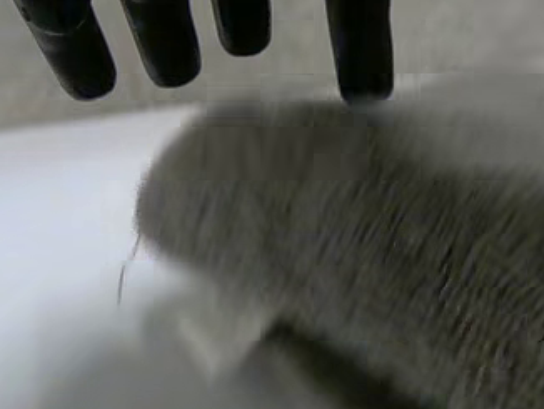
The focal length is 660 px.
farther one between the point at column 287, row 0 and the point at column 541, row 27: the point at column 541, row 27
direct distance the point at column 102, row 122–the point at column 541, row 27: 499 mm
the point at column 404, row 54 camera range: 702 mm
